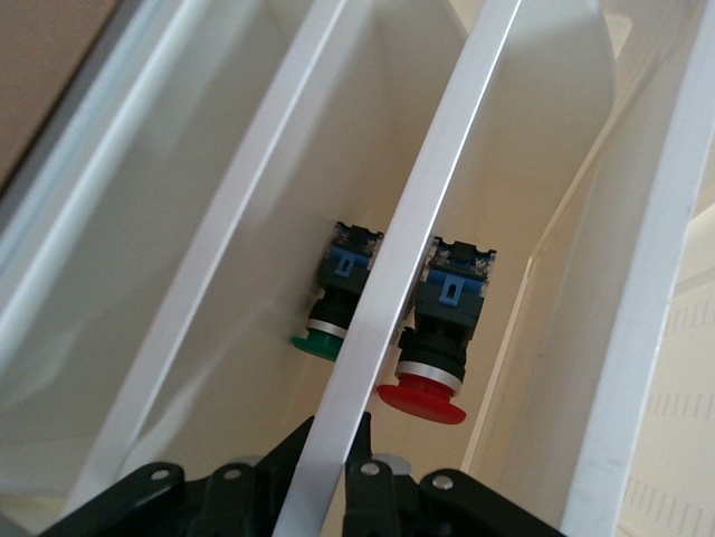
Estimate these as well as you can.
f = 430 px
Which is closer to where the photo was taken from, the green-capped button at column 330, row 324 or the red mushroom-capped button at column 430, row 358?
It looks like the red mushroom-capped button is nearer.
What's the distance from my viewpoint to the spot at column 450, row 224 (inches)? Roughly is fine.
Looks like 9 in.
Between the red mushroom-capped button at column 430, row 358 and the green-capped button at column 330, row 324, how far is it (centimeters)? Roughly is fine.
They're about 7 cm apart.
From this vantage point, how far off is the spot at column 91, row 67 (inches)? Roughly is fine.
Roughly 7 in.
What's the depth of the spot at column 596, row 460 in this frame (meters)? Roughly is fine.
Close to 0.12 m.
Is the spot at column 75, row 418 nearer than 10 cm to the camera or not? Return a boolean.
false
